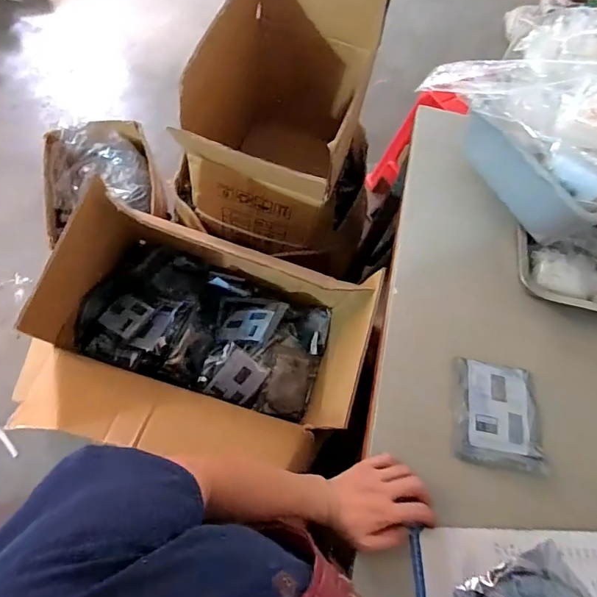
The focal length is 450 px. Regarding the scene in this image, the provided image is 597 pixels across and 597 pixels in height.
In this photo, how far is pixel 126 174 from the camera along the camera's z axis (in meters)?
1.268

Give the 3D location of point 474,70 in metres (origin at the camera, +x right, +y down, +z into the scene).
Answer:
(0.266, -0.350, 0.693)

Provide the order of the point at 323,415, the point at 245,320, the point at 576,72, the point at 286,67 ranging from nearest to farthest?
the point at 576,72, the point at 323,415, the point at 245,320, the point at 286,67

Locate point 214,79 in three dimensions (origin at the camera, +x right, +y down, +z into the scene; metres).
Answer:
(-0.237, -0.611, 1.195)

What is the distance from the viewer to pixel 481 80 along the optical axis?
0.706 meters

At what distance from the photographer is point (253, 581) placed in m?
0.281

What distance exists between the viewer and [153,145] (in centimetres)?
199.2

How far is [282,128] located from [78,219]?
27.98 inches

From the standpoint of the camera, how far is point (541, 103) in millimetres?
684

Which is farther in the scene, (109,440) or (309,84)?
(309,84)

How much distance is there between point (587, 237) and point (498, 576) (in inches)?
22.42

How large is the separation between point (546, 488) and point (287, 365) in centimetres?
50.6

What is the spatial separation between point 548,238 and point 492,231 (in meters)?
0.095

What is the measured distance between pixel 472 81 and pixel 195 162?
554 mm

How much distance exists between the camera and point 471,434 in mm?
673

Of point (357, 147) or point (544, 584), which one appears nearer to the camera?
point (544, 584)

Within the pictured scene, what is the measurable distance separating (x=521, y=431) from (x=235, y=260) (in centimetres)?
62.5

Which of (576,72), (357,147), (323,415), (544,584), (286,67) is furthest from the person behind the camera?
(357,147)

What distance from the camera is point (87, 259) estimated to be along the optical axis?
77.2 centimetres

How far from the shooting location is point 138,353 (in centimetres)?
89.8

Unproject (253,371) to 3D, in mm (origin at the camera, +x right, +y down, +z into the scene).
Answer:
(-99, 152, 943)

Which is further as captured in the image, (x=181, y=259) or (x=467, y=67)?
(x=181, y=259)

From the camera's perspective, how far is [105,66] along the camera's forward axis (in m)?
2.009
